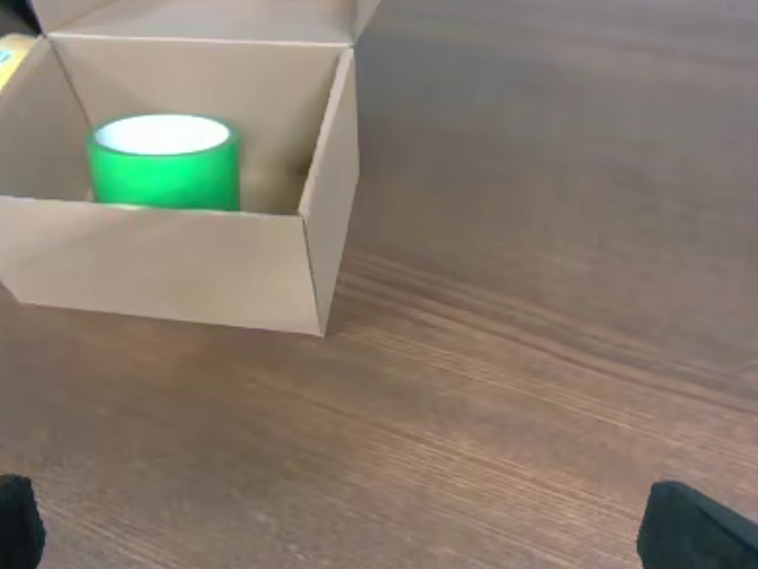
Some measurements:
Seen from the wrist camera, the green tape at column 163, row 157 is offset from the fingertips by 9.8 cm left.
The green tape at column 163, row 157 has a depth from the camera of 33.9 cm.
